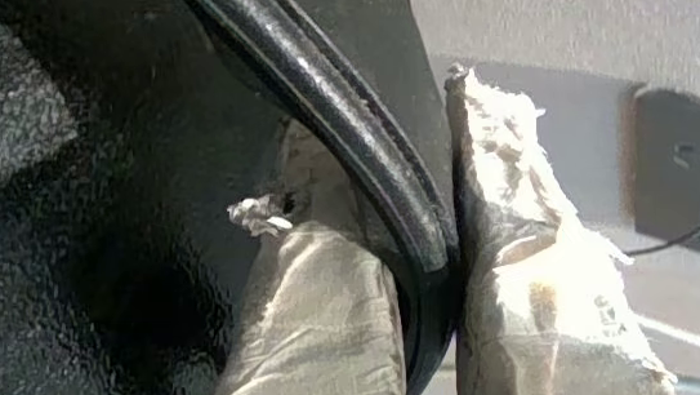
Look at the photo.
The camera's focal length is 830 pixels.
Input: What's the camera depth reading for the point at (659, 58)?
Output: 34.2 centimetres, roughly.
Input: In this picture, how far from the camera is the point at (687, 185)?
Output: The depth is 42.1 centimetres.
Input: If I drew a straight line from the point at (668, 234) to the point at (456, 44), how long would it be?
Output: About 18.0 centimetres.
